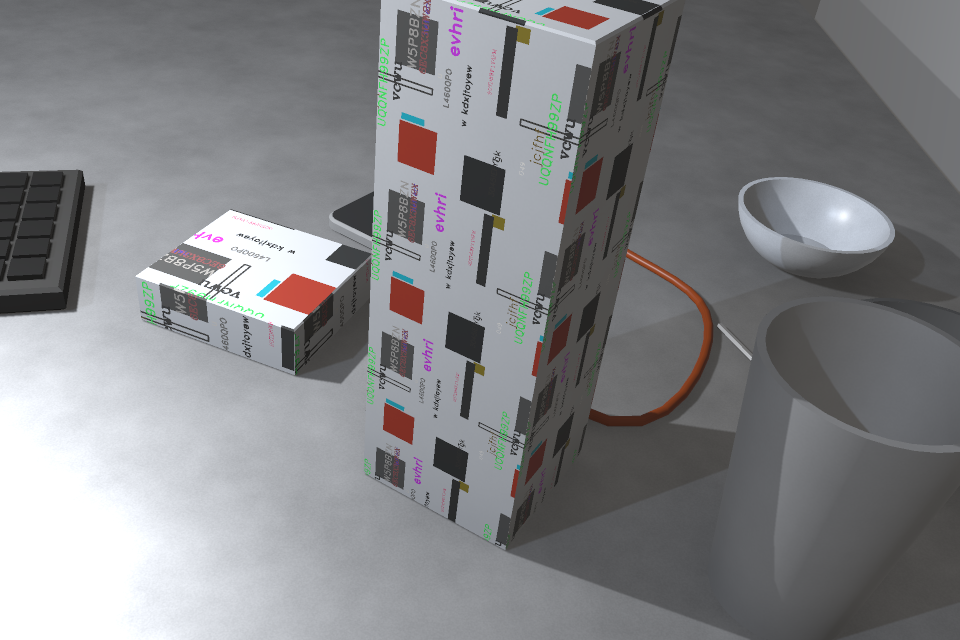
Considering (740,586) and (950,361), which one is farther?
(740,586)

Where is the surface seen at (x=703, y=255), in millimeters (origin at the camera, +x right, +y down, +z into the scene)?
(140, -40, 563)

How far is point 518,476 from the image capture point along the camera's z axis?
0.333 meters

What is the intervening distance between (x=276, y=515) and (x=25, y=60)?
518mm

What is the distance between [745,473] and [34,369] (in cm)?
31.7

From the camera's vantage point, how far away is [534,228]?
0.908 feet

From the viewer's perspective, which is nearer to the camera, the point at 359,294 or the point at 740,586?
the point at 740,586

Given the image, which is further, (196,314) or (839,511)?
(196,314)

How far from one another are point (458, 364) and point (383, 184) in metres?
0.069

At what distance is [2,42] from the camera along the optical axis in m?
0.725

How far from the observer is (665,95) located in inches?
30.71

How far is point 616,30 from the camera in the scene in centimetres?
24.9

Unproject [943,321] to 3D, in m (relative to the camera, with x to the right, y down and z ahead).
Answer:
(0.254, 0.001, 0.494)

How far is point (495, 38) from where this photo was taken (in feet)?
0.831

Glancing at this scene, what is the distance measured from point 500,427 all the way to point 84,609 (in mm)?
160

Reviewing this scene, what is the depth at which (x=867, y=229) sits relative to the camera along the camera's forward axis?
1.859 ft

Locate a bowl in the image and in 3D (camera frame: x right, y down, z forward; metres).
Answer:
[812, 225], at (0.218, -0.062, 0.589)

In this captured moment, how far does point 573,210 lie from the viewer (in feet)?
0.896
